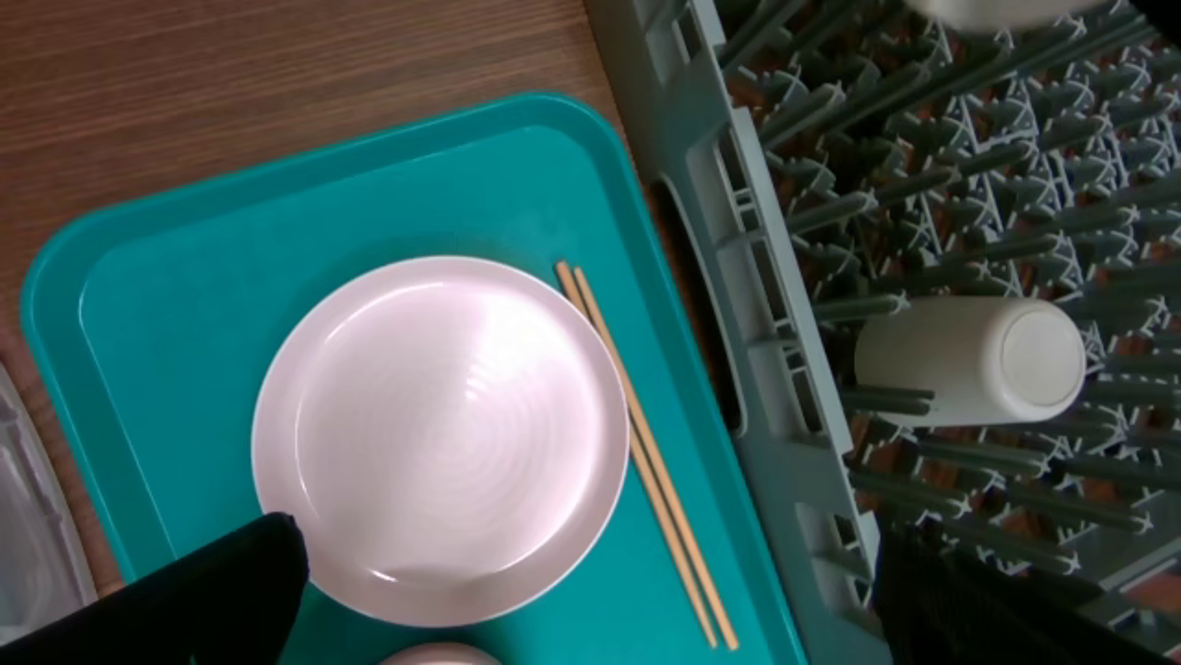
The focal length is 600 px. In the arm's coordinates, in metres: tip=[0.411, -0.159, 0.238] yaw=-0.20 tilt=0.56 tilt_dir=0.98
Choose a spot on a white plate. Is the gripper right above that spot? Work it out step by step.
White plate: pixel (440, 446)
Where the gripper would land: (487, 422)
Offset right in the picture ≈ -0.024 m
Offset up in the picture ≈ -0.012 m
Picture right, in the arm's axes = (cos(yaw), sin(yaw)) = (cos(-0.20), sin(-0.20)) = (0.980, -0.199)
Picture up, in the arm's axes = (-sin(yaw), cos(yaw)) = (0.199, 0.980)
Move = offset right × picture right + offset up × picture up = -0.024 × (0.980, -0.199) + (-0.012) × (0.199, 0.980) = (-0.026, -0.007) m
Goal = tip + move = (0.411, -0.159) + (-0.026, -0.007) = (0.385, -0.166) m
Length of the move = √((-0.026)² + (-0.007)²) = 0.027 m
Lined up (within 0.02 m)? 0.027 ≥ 0.02, so no
